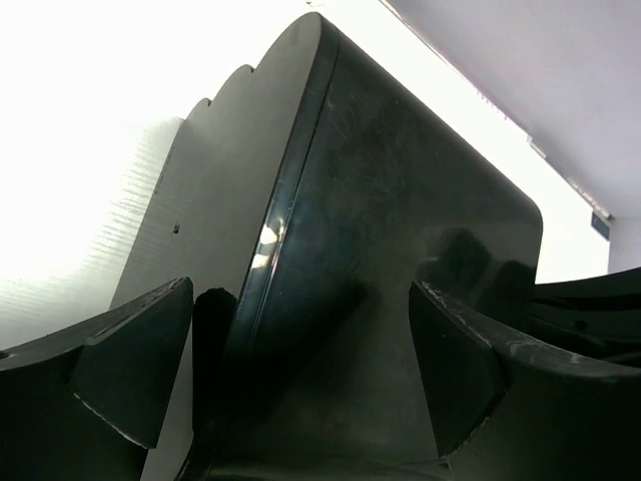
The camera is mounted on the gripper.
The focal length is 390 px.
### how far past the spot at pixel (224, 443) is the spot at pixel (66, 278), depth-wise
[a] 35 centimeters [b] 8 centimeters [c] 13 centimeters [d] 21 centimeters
[c]

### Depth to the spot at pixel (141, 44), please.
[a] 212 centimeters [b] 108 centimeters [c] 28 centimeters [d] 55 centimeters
[c]

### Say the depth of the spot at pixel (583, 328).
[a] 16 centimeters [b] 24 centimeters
[b]

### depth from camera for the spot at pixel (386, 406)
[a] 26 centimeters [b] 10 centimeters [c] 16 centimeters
[c]

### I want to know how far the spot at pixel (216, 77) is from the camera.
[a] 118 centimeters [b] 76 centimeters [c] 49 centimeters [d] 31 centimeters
[d]

